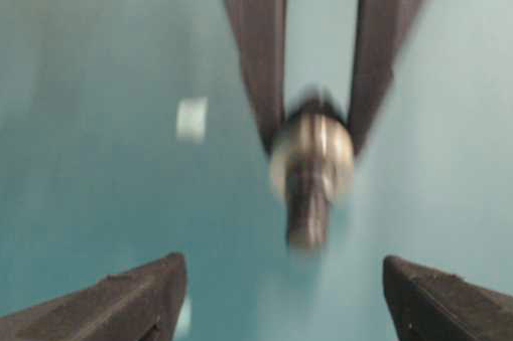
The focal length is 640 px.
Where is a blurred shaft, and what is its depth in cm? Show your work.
Pixel: (310, 190)
Endpoints: (271, 155), (346, 186)
Size in pixels = √((346 - 271)² + (186 - 155)²) = 81 px
True size ≈ 2.3 cm
Depth = focal length · true size / size in pixels = 640 · 2.3 / 81 = 18.2 cm
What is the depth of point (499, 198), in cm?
30.0
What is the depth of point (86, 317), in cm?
9.7
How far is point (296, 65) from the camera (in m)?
0.31
